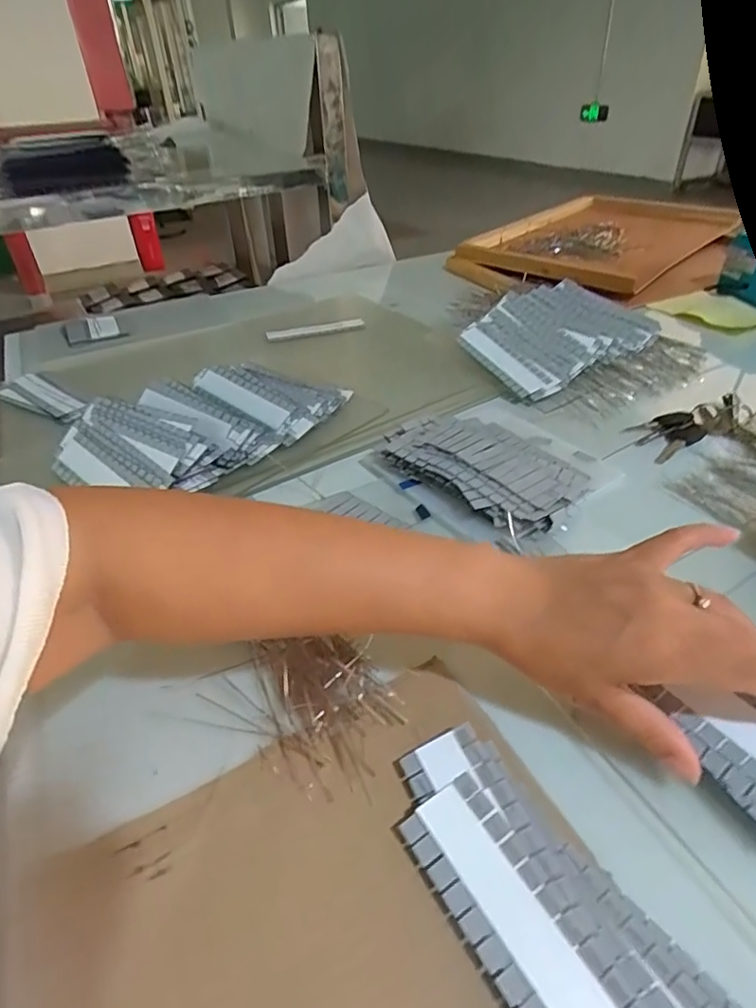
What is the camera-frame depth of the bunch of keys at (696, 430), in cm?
52.2
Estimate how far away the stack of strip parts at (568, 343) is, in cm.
64.5
